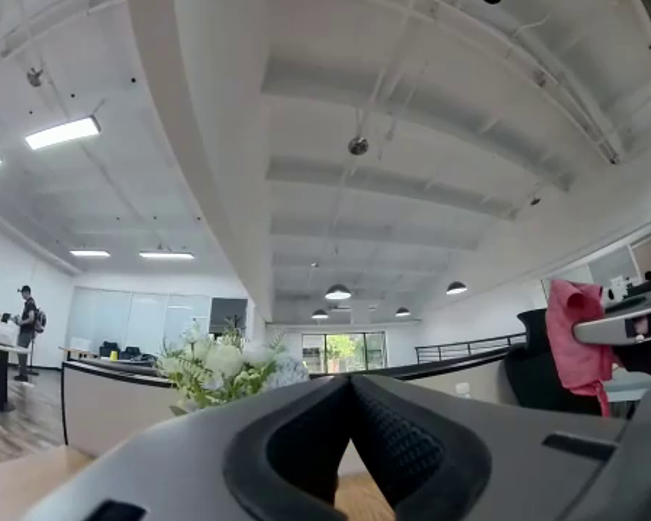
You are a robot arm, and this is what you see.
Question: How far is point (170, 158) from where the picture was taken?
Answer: About 2.74 meters from the camera.

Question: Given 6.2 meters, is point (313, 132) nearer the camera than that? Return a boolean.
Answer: true

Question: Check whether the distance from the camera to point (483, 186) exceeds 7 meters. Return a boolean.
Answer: false

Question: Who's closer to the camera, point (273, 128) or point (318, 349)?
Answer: Point (273, 128) sits closer.

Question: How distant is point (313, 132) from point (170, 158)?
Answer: Close to 2.10 meters.

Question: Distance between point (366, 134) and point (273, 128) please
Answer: Around 1.19 meters, point to point.

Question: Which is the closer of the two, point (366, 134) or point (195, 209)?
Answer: The closer one is point (366, 134).

